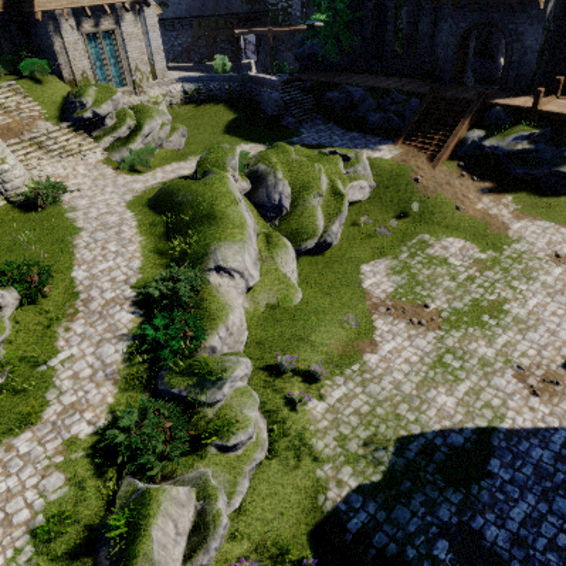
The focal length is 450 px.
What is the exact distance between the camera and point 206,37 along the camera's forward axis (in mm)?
49632

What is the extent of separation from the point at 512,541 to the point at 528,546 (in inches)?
13.1

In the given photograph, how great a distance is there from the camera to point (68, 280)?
50.8 ft

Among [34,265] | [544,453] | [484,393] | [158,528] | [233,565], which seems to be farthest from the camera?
[34,265]

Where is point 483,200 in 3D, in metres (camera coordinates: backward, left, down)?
(-23.43, -10.41, -4.30)

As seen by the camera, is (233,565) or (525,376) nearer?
(233,565)

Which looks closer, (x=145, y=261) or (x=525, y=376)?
(x=525, y=376)

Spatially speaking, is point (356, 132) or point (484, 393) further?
point (356, 132)

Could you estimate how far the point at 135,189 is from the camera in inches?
859

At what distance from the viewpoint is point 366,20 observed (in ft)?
113

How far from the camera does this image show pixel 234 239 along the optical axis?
644 inches

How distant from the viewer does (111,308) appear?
14589 millimetres

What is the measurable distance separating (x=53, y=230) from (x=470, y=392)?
16.5 metres

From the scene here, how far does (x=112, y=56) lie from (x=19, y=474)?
27414mm

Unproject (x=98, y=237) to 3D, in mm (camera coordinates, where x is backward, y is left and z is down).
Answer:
(-17515, 7096, -1759)

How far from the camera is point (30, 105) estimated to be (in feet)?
83.0

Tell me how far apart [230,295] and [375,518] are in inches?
317

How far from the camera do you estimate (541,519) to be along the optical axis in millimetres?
10890

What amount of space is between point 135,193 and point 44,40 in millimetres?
13987

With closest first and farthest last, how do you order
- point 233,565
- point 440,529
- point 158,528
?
point 158,528
point 233,565
point 440,529

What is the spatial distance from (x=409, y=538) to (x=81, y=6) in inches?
1220

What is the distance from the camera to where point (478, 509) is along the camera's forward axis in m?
11.1

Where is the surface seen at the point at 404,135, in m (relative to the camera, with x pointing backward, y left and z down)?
(-26.73, -7.25, -8.79)
